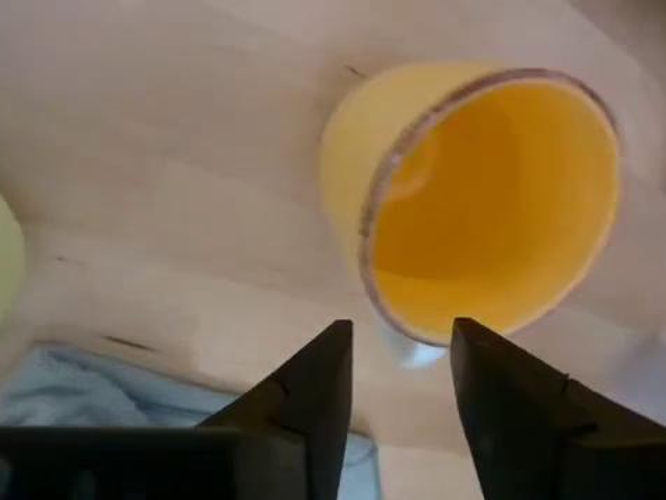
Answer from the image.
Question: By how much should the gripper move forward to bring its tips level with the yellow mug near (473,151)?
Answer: 0.103 meters.

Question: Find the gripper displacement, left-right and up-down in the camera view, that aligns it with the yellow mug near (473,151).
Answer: 0.043 meters right; 0.031 meters up.

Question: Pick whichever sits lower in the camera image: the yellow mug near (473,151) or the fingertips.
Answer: The fingertips.

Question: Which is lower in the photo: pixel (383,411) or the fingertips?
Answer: Pixel (383,411).

